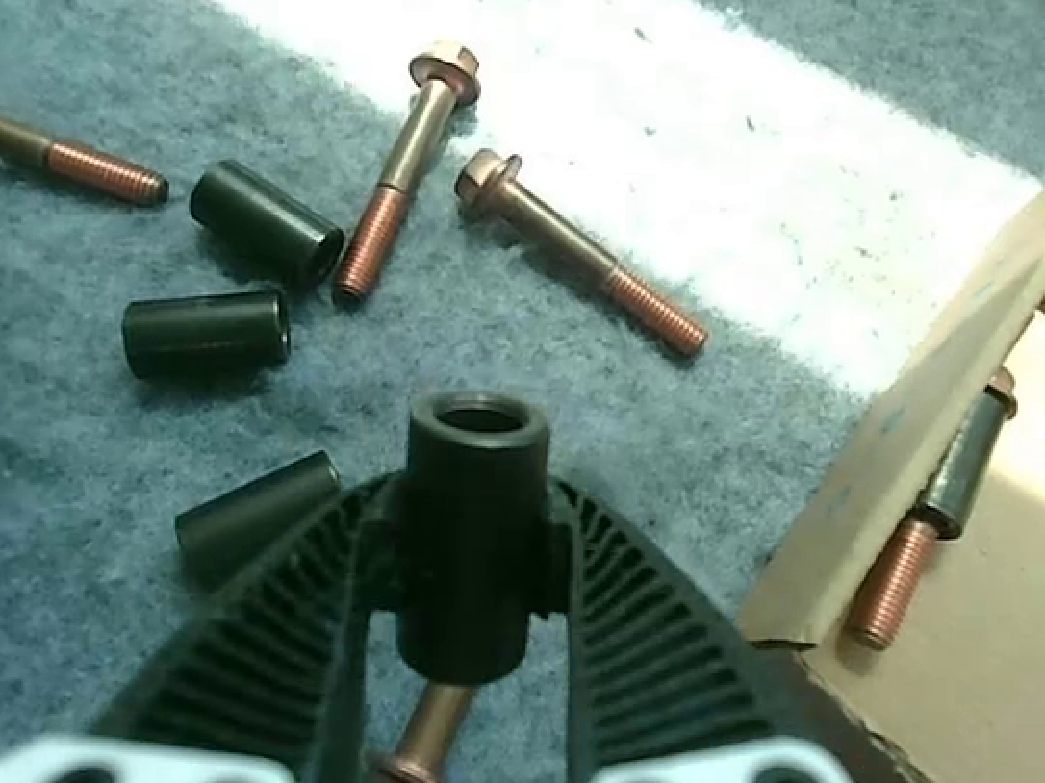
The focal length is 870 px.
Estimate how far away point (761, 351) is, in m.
0.224
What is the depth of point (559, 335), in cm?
22.0
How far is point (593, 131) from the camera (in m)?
0.245
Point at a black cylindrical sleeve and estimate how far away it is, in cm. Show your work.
Position in the image: (478, 451)
Opposite edges: (470, 685), (477, 393)
Apparent size = √((477 - 470)² + (685 - 393)²) = 292 px
Physical size ≈ 4.1 cm
Depth = focal length × physical size / apparent size = 870 × 4.1 / 292 = 12.2 cm
